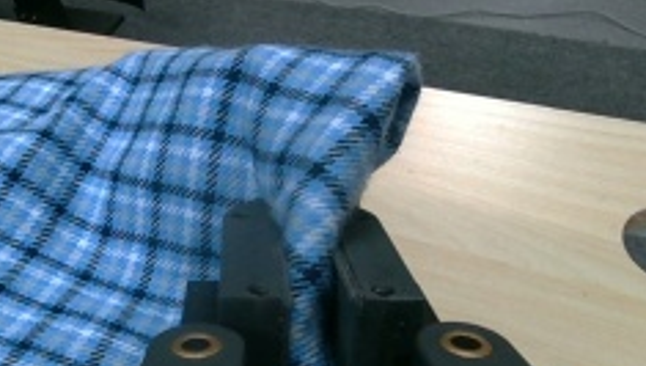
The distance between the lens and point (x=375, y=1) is 1.69 m.
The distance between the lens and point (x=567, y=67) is 1.47 m.
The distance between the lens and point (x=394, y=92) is 0.10 m.
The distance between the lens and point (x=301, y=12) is 1.67 m.
